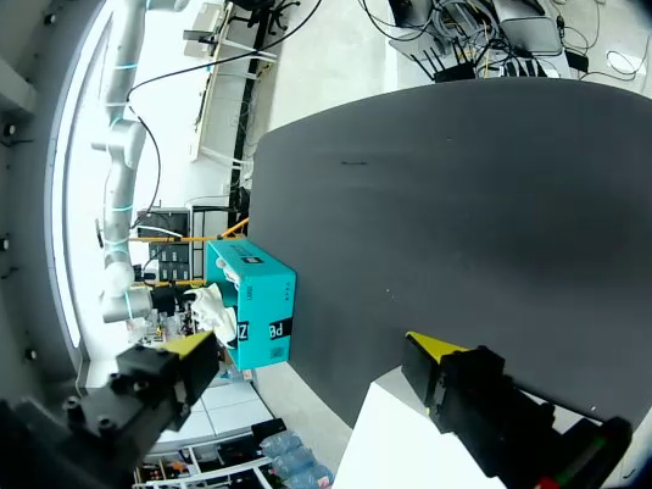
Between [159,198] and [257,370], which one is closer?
[159,198]

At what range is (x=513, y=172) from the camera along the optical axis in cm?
25.0

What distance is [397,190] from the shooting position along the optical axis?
0.404 m

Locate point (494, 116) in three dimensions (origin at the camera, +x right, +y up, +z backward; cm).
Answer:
(22.9, 17.0, -25.9)

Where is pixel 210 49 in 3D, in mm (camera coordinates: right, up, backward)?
(-1490, 2642, -2443)

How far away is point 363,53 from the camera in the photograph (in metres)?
1.439

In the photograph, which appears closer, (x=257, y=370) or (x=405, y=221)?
(x=405, y=221)

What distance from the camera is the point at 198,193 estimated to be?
299.5 cm

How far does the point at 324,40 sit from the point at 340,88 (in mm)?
674

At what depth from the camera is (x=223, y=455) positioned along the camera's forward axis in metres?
1.954

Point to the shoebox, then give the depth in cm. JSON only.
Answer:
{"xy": [265, 306], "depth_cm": 62.4}

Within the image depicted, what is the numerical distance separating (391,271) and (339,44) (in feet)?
6.751

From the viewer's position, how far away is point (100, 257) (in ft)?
7.648

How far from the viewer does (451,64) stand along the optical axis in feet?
2.735

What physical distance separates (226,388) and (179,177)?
289.6 cm

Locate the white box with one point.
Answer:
(423, 472)

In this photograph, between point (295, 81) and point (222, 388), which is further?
point (222, 388)

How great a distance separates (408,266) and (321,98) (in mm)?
1908

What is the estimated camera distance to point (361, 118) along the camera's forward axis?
46.2 centimetres
